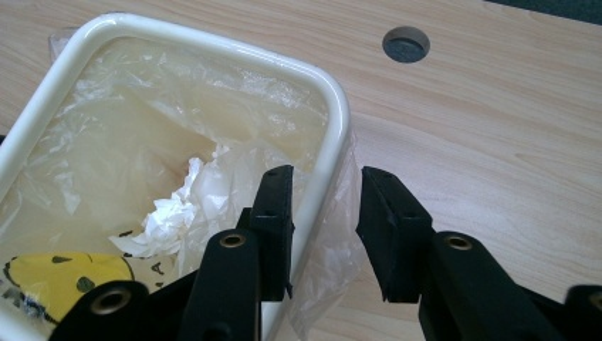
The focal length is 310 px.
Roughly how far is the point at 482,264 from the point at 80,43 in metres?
0.204

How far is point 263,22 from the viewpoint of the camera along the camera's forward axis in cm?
36.1

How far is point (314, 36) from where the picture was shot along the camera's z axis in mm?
348

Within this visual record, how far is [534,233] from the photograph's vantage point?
0.843ft

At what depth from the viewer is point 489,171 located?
0.278 meters

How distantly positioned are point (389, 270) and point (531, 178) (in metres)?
0.270

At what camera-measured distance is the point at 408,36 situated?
13.28 inches

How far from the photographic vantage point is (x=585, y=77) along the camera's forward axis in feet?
0.988

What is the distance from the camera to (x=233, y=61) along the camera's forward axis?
0.525 feet

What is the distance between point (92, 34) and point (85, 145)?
0.063 metres

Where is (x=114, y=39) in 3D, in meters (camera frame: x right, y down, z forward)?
(-0.102, -0.072, 0.169)

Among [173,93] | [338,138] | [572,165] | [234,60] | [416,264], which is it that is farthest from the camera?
[572,165]

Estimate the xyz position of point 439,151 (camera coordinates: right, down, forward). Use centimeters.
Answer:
(13.0, -1.8, 28.9)

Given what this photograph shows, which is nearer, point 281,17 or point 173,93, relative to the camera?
point 173,93

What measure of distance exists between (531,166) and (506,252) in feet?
0.274

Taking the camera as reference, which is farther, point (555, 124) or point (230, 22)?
point (230, 22)

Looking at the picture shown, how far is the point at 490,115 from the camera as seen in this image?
29.6 centimetres
